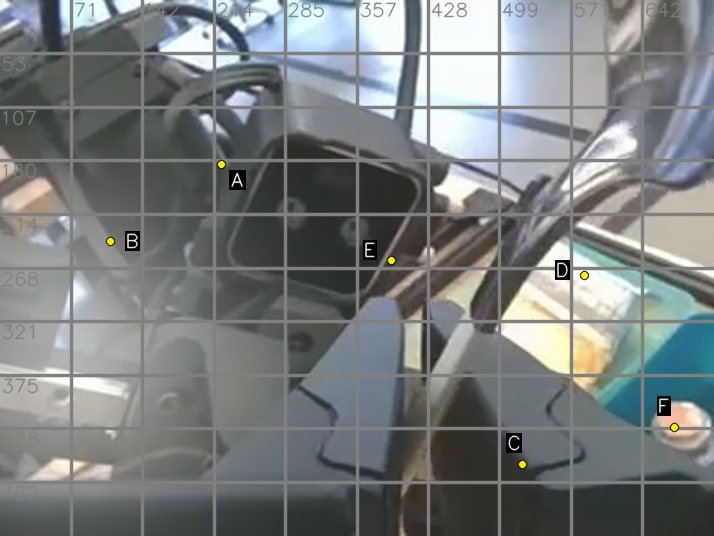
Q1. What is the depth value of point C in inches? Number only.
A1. 2.6

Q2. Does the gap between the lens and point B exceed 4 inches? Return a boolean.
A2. True

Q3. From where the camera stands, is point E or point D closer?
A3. point E

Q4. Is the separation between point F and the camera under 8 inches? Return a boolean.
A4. False

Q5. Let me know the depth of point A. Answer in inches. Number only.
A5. 9.6

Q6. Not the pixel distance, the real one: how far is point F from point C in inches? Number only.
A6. 18.7

